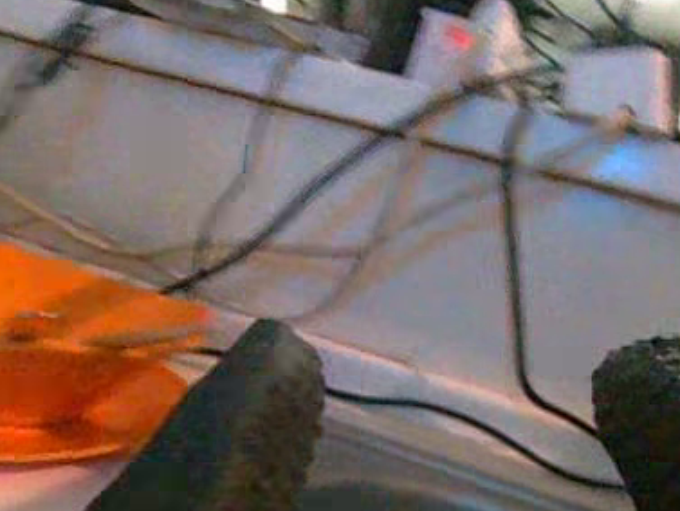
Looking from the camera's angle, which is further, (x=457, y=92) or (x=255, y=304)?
(x=255, y=304)

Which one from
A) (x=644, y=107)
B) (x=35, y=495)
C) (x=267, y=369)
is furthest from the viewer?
(x=644, y=107)

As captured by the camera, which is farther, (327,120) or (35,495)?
(327,120)

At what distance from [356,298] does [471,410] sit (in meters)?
0.116

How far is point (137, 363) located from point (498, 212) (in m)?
0.258

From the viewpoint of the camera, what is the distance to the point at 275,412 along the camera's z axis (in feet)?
0.263

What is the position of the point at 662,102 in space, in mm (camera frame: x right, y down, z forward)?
(197, -94, 433)

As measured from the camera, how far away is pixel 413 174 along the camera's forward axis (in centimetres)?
50.6

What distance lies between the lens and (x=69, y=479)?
0.335 meters

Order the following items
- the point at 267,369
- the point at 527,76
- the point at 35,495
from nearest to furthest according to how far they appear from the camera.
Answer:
the point at 267,369
the point at 35,495
the point at 527,76

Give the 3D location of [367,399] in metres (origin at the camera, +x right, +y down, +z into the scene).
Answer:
(0.019, 0.105, 0.520)

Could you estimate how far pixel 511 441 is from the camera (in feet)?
1.587

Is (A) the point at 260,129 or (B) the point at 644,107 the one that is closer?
(B) the point at 644,107

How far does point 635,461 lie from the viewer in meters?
0.087

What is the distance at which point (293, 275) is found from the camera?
21.50 inches

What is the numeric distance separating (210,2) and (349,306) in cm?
22.7

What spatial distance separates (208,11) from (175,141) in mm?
103

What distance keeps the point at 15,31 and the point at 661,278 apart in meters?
0.531

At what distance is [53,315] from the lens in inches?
17.84

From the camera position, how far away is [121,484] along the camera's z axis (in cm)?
6.8

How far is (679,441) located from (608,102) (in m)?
0.401

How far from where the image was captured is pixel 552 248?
1.586ft

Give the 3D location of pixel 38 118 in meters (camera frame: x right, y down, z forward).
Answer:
(-0.241, -0.109, 0.621)
